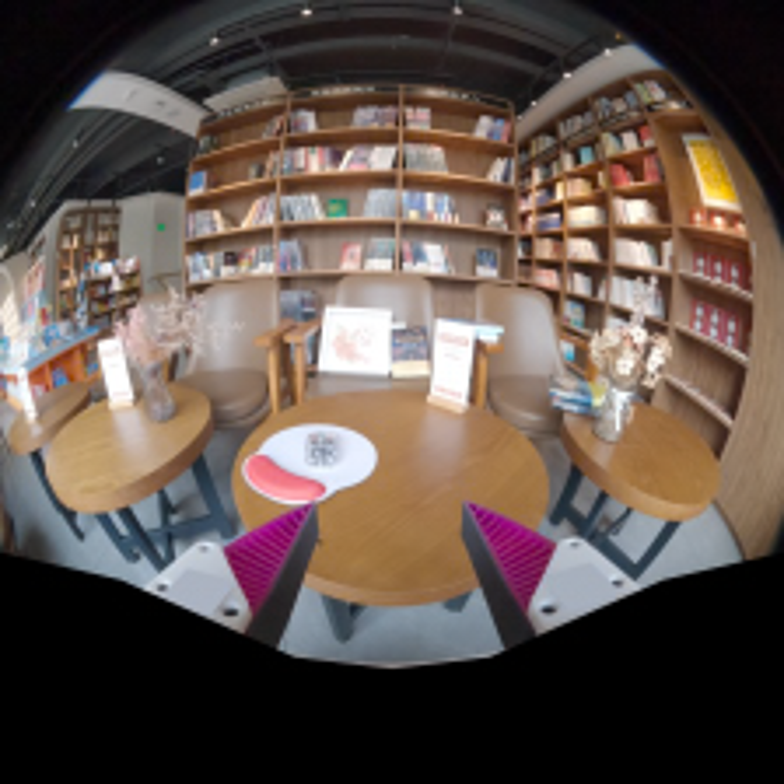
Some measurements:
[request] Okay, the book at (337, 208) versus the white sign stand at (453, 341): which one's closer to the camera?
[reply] the white sign stand
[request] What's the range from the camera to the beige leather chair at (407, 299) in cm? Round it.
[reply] approximately 135 cm
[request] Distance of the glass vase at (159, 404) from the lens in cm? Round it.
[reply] approximately 60 cm
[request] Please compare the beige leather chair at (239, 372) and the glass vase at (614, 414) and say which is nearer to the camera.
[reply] the glass vase
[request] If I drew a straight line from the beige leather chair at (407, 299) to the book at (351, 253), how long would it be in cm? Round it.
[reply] approximately 119 cm
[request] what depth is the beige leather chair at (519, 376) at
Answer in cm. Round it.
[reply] approximately 134 cm
